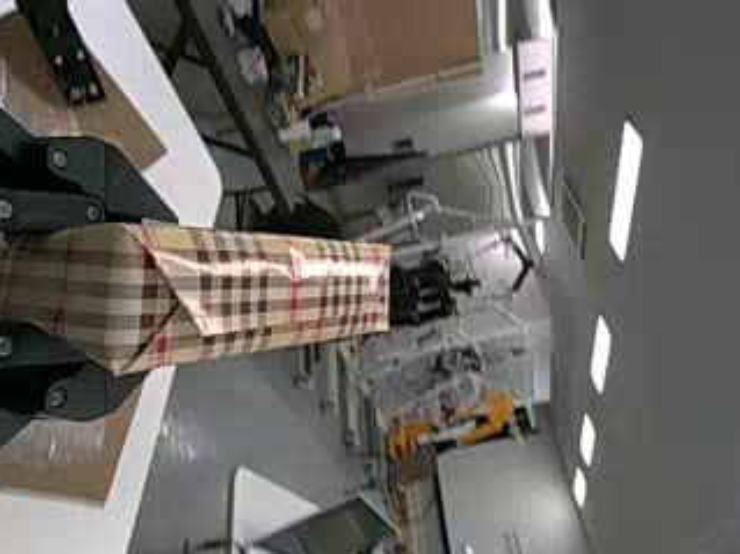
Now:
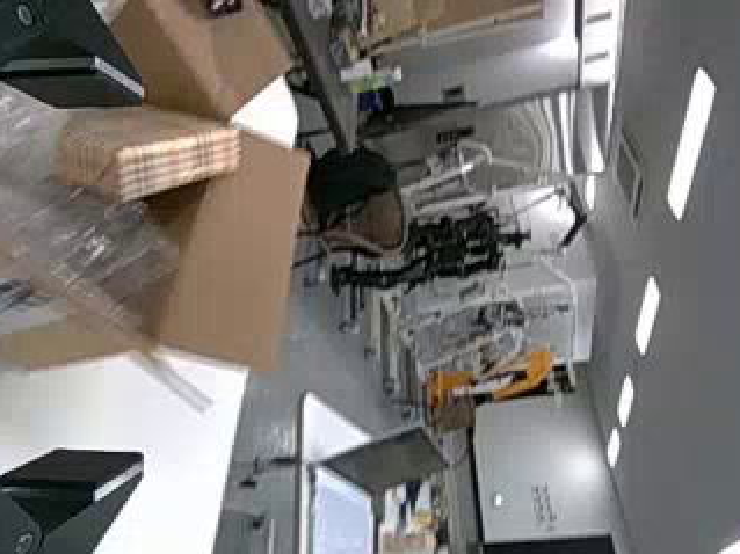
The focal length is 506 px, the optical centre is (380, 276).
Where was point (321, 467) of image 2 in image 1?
[254, 548]
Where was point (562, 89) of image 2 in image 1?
[506, 139]
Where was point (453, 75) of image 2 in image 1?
[401, 128]
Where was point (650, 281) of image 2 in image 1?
[600, 320]
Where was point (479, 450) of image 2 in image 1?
[445, 498]
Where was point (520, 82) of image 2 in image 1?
[466, 133]
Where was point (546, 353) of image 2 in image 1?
[505, 396]
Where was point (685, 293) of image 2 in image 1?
[634, 333]
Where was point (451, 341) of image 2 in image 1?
[410, 389]
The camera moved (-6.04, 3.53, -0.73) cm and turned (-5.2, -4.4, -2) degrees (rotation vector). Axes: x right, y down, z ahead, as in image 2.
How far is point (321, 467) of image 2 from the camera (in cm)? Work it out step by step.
Same point in image 1: (254, 548)
Lens distortion: small
With the camera's turn undone = (254, 548) rotated by (5.2, 4.4, 2) degrees = (291, 484)
Parallax in x = 291 - 321 = -30 px
Pixels from centre = 291 - 380 = -89 px
Depth = (focal length * move right - pixels from centre * move ahead) / parallax = (506 * (-6.04) - (-89) * (-0.73)) / (-30) = (-3056.24 - 64.97) / (-30) = -3121.21 / (-30) = 104.0 cm
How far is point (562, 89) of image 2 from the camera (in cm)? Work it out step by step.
Same point in image 1: (506, 139)
Lens distortion: small
With the camera's turn undone = (506, 139) rotated by (5.2, 4.4, 2) degrees = (558, 90)
Parallax in x = 558 - 562 = -4 px, too small to triangulate
Depth by eye ~ 531.7 cm
